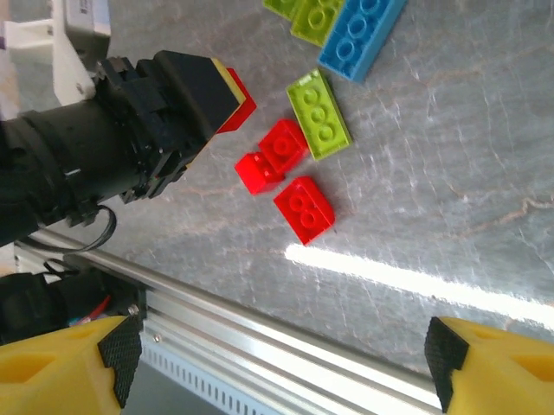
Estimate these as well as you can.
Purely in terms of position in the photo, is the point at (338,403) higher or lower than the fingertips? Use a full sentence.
The point at (338,403) is lower in the photo.
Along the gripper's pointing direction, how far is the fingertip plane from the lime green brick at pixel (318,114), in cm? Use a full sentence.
The axial distance from the jaws to the lime green brick at pixel (318,114) is 20.3 cm.
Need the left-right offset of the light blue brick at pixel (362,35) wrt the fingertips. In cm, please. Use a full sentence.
Seen from the wrist camera, the light blue brick at pixel (362,35) is offset from the fingertips by 5.5 cm right.
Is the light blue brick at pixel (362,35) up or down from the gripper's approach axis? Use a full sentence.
To aim directly at the light blue brick at pixel (362,35), the end effector must shift, in its own frame, up.
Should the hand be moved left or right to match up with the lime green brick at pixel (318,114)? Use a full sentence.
The lateral correction needed for the lime green brick at pixel (318,114) is to the right.
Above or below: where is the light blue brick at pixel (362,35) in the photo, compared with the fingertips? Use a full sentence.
The light blue brick at pixel (362,35) appears above the fingertips in the photo.
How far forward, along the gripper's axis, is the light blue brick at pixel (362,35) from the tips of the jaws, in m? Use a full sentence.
The forward offset of the light blue brick at pixel (362,35) from the gripper's fingertips along the tool axis is 0.186 m.
